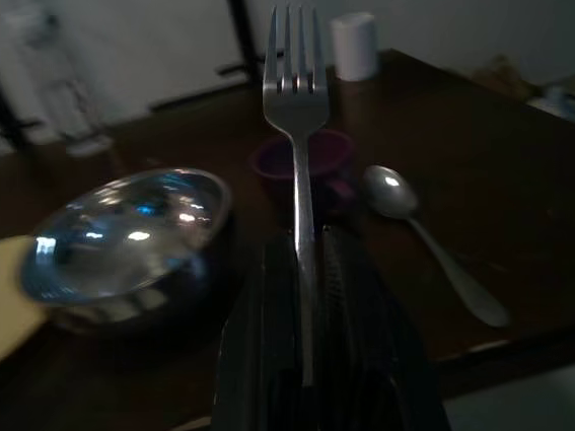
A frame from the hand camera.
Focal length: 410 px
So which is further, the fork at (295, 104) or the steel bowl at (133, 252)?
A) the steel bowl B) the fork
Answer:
A)
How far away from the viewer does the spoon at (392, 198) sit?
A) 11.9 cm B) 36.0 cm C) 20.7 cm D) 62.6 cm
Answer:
B)
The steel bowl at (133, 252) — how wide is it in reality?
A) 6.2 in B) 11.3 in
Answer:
A)
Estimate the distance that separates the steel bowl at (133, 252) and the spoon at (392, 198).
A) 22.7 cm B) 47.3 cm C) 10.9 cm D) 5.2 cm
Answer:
A)
